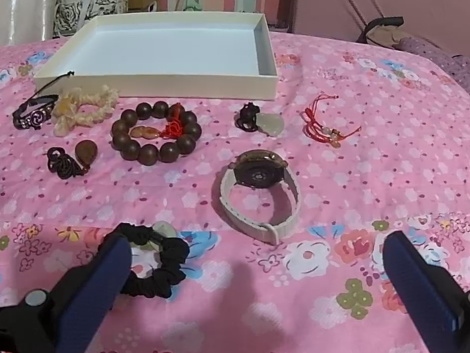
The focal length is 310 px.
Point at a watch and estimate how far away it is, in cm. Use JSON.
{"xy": [258, 168], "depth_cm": 25.5}
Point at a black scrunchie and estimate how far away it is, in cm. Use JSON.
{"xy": [159, 285], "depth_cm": 17.4}
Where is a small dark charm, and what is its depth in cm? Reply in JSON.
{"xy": [247, 117], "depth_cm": 32.7}
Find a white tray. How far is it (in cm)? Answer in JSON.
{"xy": [189, 54], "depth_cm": 45.4}
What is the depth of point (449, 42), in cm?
119.9
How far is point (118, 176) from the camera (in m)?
0.260
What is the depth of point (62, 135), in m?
0.294
